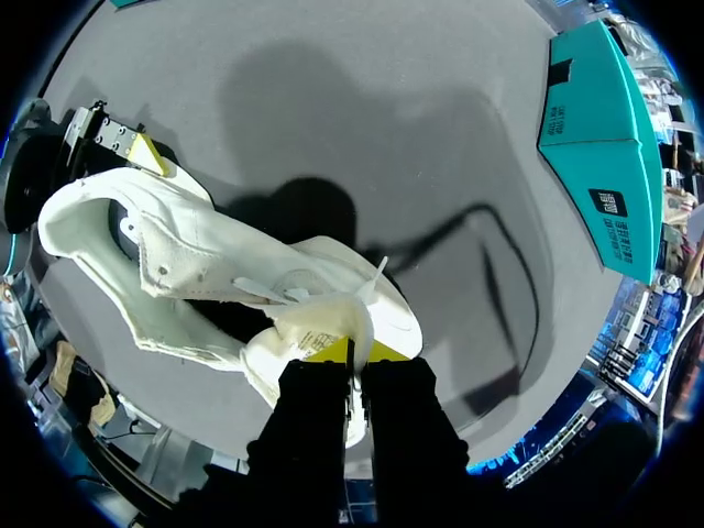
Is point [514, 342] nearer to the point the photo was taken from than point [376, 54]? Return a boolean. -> false
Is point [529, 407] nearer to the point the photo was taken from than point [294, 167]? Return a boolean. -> false
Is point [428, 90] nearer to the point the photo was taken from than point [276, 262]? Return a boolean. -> false
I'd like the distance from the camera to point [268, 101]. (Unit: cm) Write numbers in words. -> fifteen centimetres
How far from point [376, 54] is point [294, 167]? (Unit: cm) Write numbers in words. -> thirteen centimetres
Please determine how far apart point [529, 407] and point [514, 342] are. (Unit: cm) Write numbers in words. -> thirty-one centimetres
